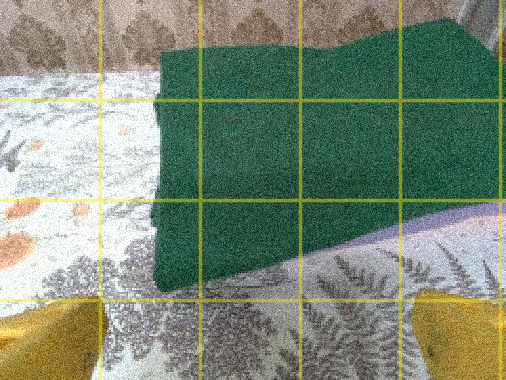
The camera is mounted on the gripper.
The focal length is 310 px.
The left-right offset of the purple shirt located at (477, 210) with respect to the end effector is 5 inches right.
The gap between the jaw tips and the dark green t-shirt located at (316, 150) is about 5 inches.
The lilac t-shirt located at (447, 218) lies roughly 6 inches from the fingertips.
